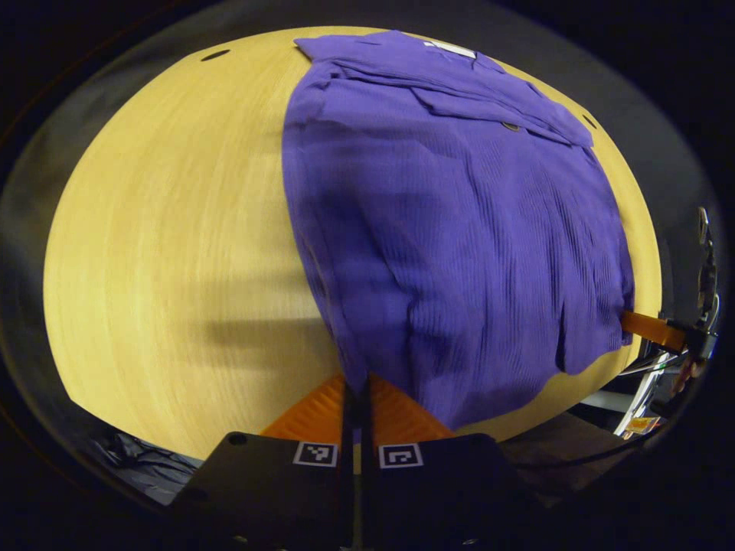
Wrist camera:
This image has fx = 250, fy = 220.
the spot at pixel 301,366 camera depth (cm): 14
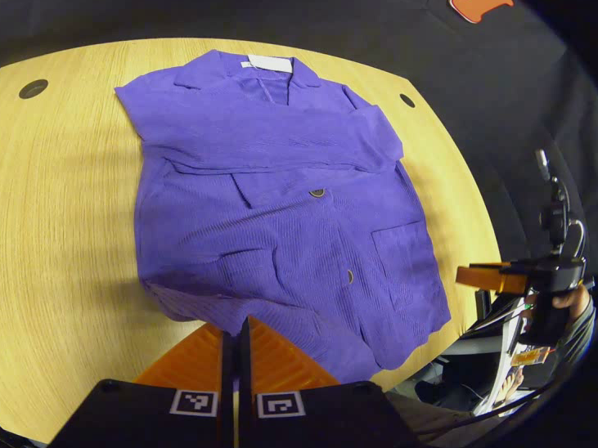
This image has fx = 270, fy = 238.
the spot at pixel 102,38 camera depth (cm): 28
